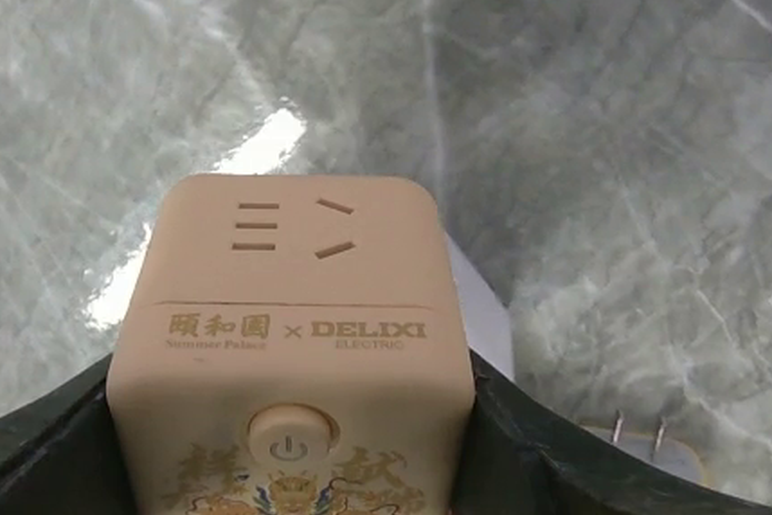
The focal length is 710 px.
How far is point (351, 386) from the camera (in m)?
0.10
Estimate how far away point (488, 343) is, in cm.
22.1
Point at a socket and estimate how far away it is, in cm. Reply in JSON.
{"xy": [290, 377], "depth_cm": 10.2}
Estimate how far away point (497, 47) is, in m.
0.20
